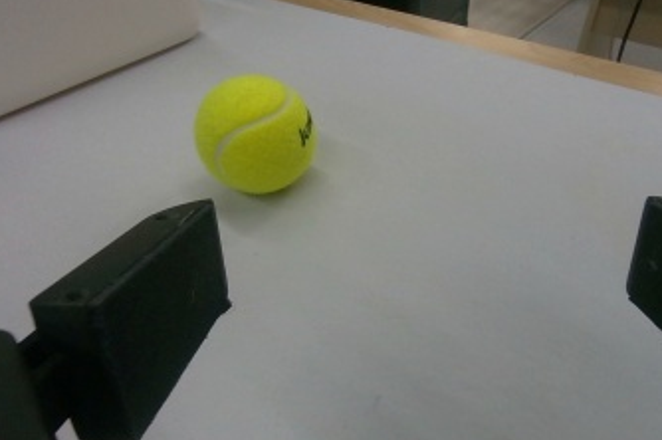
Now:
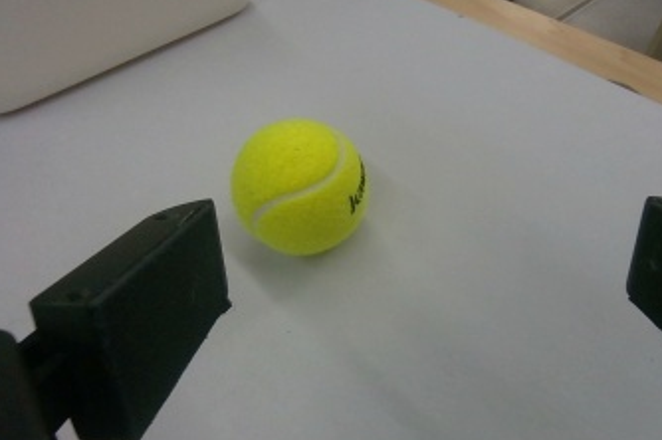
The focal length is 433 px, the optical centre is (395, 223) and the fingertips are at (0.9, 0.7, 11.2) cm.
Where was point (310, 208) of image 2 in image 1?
[265, 136]
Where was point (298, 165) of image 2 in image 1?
[251, 101]
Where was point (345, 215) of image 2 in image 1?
[297, 145]
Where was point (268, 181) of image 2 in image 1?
[227, 116]
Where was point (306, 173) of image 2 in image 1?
[259, 106]
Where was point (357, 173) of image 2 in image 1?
[304, 112]
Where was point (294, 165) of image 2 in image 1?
[248, 101]
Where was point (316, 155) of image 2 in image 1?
[266, 94]
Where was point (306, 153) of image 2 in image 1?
[257, 92]
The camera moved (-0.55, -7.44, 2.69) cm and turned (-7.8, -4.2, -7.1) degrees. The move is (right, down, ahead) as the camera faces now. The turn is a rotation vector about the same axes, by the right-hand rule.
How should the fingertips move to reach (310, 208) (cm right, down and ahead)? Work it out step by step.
Same point in image 1: (265, 136)
Lens distortion: small
With the camera's turn undone = (265, 136) rotated by (7.8, 4.2, 7.1) degrees = (310, 61)
Parallax in y = 61 - 208 = -147 px
Pixels from centre = 61 - 223 = -162 px
Depth = (focal length · move down - pixels from centre · move ahead) / parallax = (433 · (-7.44) - (-162) · 2.69) / (-147) = (-3221.52 - (-435.78)) / (-147) = -2785.74 / (-147) = 19.0 cm
Right of the camera = (x - centre x) · depth / focal length = (310 - 395) · 19.0 / 433 = -3.7 cm
Down from the camera = (y - centre y) · depth / focal length = (208 - 223) · 19.0 / 433 = -0.7 cm
Offset = (right, down, depth) - fingertips = (-3.7, -0.7, 19.0) - (0.9, 0.7, 11.2) = (-4.6, -1.4, 7.8) cm
Would closing now pinch that exact spot? no
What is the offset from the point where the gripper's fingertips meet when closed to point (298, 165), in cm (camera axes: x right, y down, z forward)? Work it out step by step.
Same point in image 1: (251, 101)
Lens distortion: small
With the camera's turn undone = (251, 101) rotated by (7.8, 4.2, 7.1) degrees = (299, 22)
Parallax in y = 22 - 165 = -143 px
Pixels from centre = 22 - 223 = -201 px
Depth = (focal length · move down - pixels from centre · move ahead) / parallax = (433 · (-7.44) - (-201) · 2.69) / (-143) = (-3221.52 - (-540.69)) / (-143) = -2680.83 / (-143) = 18.7 cm
Right of the camera = (x - centre x) · depth / focal length = (298 - 395) · 18.7 / 433 = -4.2 cm
Down from the camera = (y - centre y) · depth / focal length = (165 - 223) · 18.7 / 433 = -2.5 cm
Offset = (right, down, depth) - fingertips = (-4.2, -2.5, 18.7) - (0.9, 0.7, 11.2) = (-5.1, -3.2, 7.5) cm
Would closing now pinch that exact spot? no
